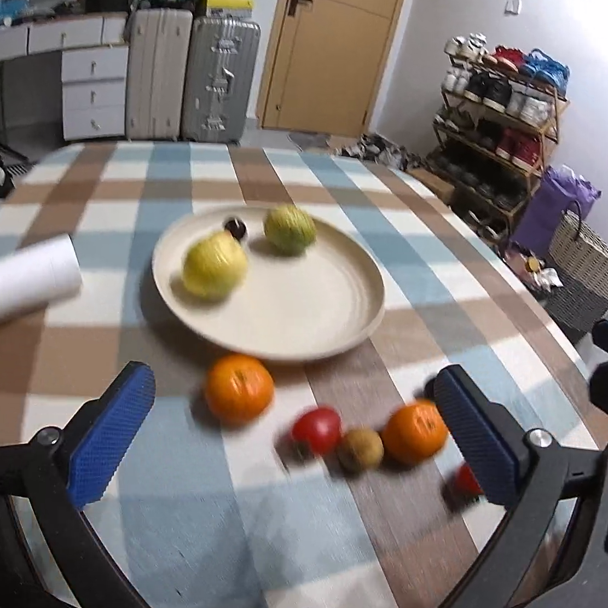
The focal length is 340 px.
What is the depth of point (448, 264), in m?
0.40
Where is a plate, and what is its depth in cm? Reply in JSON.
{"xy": [313, 305], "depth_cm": 28.8}
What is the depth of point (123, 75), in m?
1.29
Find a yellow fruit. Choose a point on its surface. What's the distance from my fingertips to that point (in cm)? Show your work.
Where the fingertips would meet: at (294, 354), depth ≈ 13.1 cm
Yellow fruit: at (216, 263), depth ≈ 24.2 cm
Forward = object depth - fingertip depth = 24.2 - 13.1 = 11.1 cm
Right of the fingertips ≈ -5.7 cm
Down from the fingertips ≈ -3.7 cm
Total distance = √(forward² + right² + down²) = √(11.1² + (-5.7)² + (-3.7)²) = 13.0 cm
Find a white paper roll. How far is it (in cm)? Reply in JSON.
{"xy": [43, 273], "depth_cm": 20.5}
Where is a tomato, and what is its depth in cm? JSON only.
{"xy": [317, 431], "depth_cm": 17.4}
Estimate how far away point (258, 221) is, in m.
0.35
